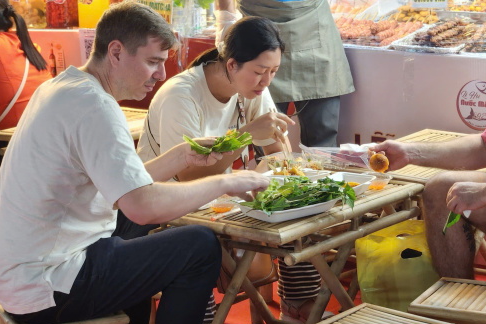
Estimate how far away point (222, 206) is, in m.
2.963
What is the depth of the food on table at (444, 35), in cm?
463.7
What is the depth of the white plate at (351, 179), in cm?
317.0
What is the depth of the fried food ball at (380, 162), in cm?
339.6
